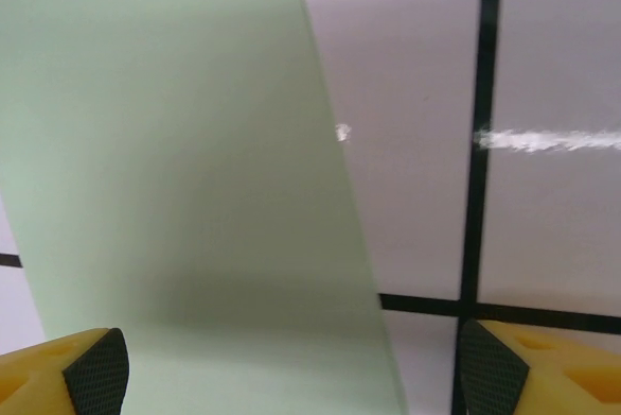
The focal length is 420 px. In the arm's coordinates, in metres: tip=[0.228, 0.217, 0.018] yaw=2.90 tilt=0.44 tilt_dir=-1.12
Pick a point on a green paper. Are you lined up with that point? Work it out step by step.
Green paper: at (141, 69)
Going straight down, the gripper lands at: (303, 327)
Offset right in the image ≈ -0.040 m
Offset up in the image ≈ 0.064 m
Image right, in the arm's axes = (cos(yaw), sin(yaw)) = (cos(2.90), sin(2.90)) = (-0.971, 0.239)
Image up, in the arm's axes = (-sin(yaw), cos(yaw)) = (-0.239, -0.971)
Move = offset right × image right + offset up × image up = -0.040 × (-0.971, 0.239) + 0.064 × (-0.239, -0.971) = (0.024, -0.072) m
Goal = tip + move = (0.228, 0.217) + (0.024, -0.072) = (0.252, 0.145) m
Distance to move = √(0.024² + (-0.072)²) = 0.076 m
Lined up (within 0.02 m)? 0.076 ≥ 0.02, so no
